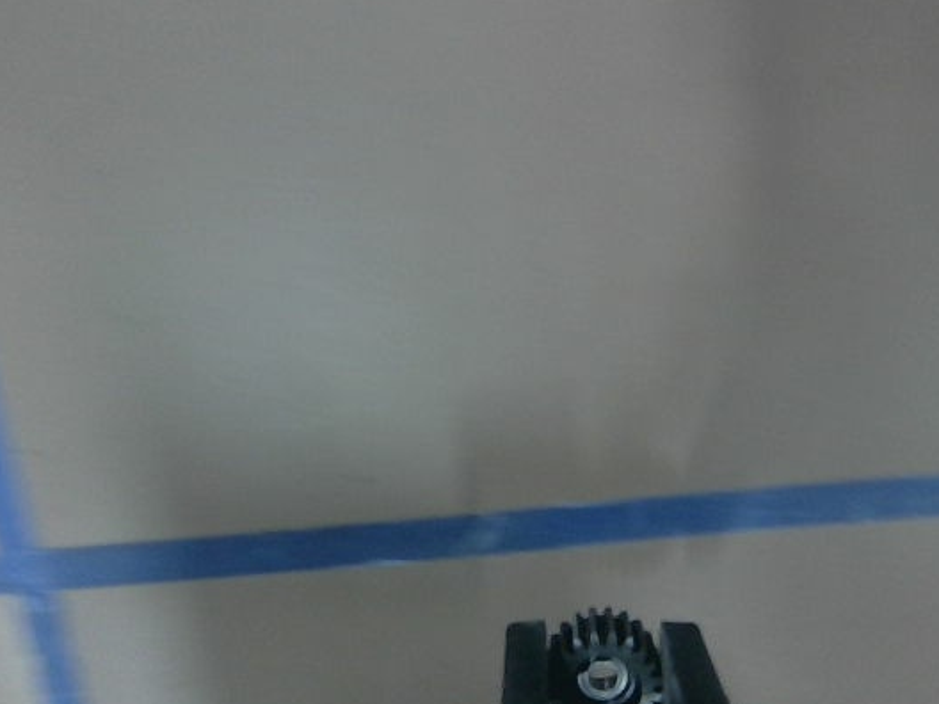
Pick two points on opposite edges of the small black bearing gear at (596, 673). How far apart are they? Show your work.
True size ~ 1.8 cm
Endpoints: (550, 673), (658, 673)
Size in the image = 658 - 550 = 108 px
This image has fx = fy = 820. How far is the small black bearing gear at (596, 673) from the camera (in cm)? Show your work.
Distance from the camera = focal length * true size / size in the image = 820 * 1.8 / 108 = 13.7 cm
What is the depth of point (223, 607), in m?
0.196
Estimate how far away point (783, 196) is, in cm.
18.0
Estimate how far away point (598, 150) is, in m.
0.178
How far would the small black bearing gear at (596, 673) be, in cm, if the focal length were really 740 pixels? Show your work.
Distance from the camera = focal length * true size / size in the image = 740 * 1.8 / 108 = 12.3 cm
